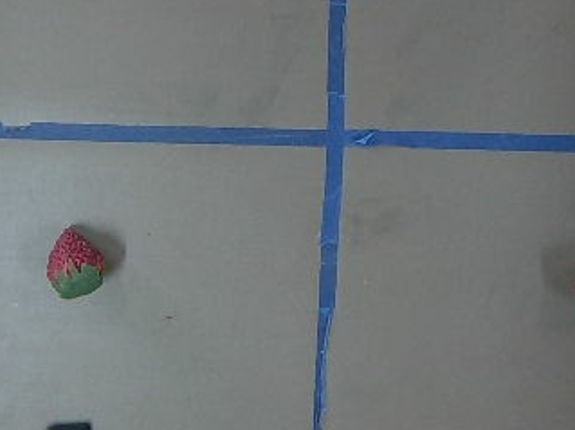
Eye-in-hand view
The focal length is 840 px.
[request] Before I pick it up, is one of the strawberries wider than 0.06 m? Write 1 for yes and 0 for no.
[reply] 0
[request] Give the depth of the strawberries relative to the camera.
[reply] 0.455 m
